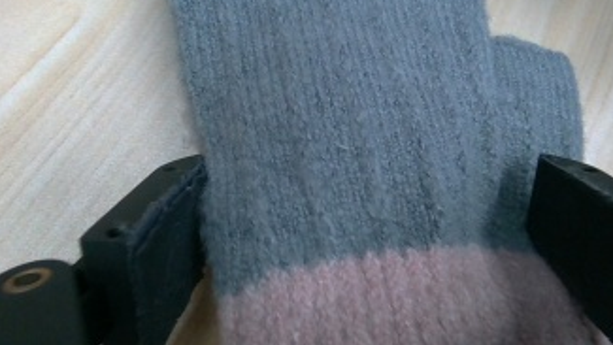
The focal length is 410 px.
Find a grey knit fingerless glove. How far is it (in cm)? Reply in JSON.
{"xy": [361, 115], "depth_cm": 8.9}
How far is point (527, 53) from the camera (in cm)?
10.8
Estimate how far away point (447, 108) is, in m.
0.094
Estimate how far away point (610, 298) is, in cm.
7.2
